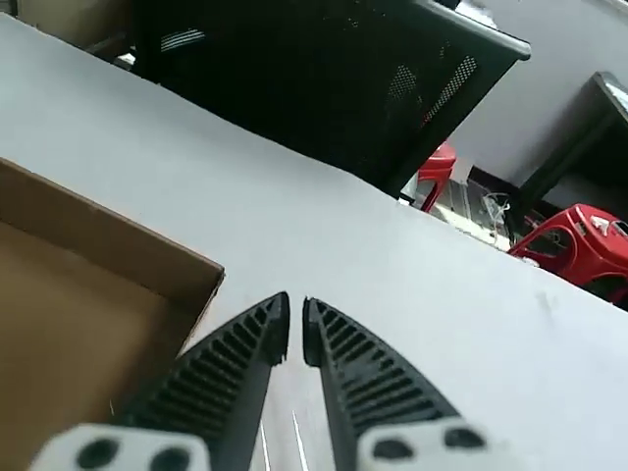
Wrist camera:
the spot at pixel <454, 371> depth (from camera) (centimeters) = 37.0
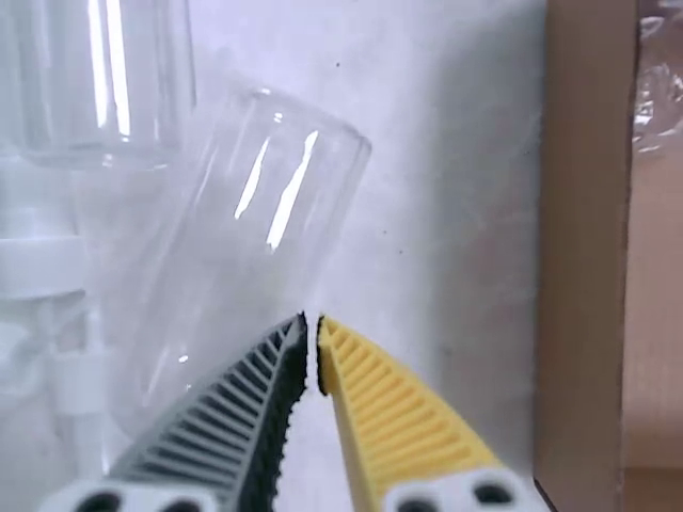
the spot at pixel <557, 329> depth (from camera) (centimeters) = 13.9
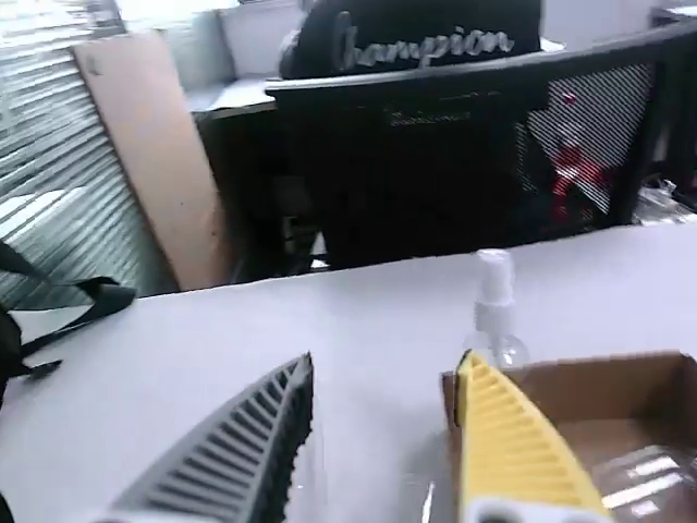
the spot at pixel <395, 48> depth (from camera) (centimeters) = 80.0
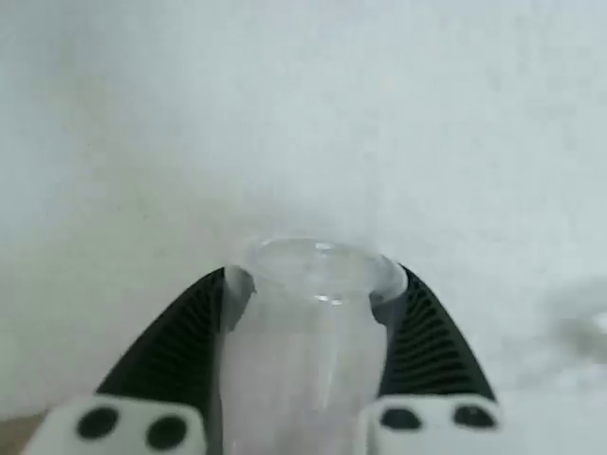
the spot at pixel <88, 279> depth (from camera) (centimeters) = 14.5
